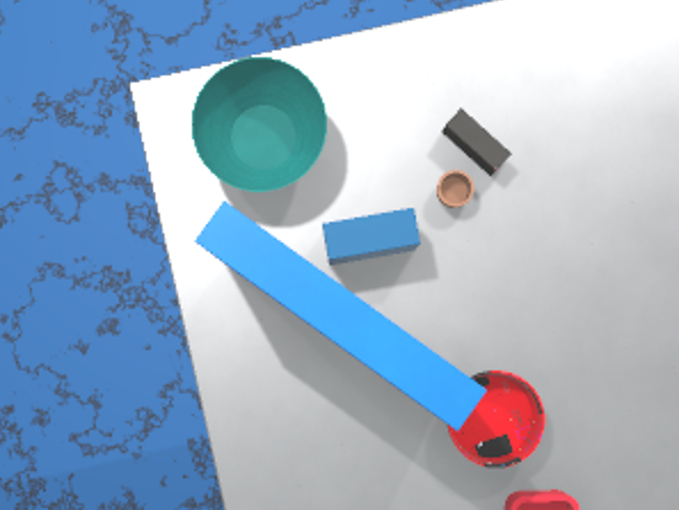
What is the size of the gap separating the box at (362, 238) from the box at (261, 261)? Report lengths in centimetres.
2.1
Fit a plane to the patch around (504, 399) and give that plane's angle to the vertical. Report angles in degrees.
90
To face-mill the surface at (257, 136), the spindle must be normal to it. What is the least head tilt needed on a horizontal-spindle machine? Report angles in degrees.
90
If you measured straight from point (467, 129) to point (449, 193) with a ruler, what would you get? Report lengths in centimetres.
6.5
